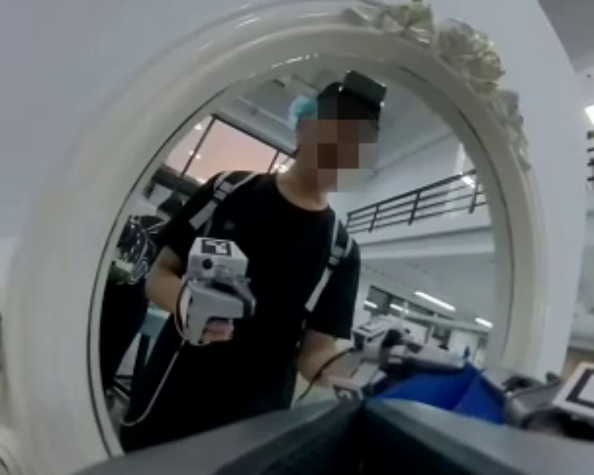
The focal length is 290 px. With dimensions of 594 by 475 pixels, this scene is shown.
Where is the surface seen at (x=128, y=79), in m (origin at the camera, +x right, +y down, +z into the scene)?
(-0.126, -0.114, 0.197)

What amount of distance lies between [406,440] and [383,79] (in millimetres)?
364

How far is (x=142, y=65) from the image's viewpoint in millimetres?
201

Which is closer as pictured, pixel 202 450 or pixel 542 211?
pixel 202 450

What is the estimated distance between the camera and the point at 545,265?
319 millimetres

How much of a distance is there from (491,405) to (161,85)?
401 millimetres

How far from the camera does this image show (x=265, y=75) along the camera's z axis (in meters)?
0.254

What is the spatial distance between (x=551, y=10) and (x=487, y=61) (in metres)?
4.599

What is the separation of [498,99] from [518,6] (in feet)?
1.459

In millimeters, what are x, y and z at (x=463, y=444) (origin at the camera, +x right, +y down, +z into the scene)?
(42, 55, 59)

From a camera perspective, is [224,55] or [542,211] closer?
[224,55]

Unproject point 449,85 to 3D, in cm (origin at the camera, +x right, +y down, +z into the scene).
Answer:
(17.8, -18.8, 30.7)

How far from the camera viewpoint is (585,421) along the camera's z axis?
128 millimetres

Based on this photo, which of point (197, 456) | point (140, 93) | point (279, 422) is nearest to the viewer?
point (197, 456)

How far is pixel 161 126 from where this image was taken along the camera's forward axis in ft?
0.671

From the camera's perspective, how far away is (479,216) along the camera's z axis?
2737 mm

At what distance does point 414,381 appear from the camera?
0.304 m

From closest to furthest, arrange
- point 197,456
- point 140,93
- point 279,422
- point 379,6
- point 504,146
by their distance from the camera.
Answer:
point 197,456 < point 279,422 < point 140,93 < point 379,6 < point 504,146

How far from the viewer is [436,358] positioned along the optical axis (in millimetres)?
316

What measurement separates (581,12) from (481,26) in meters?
4.303

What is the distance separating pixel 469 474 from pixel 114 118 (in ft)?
0.839

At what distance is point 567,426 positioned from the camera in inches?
5.57

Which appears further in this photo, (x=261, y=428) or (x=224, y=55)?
(x=224, y=55)
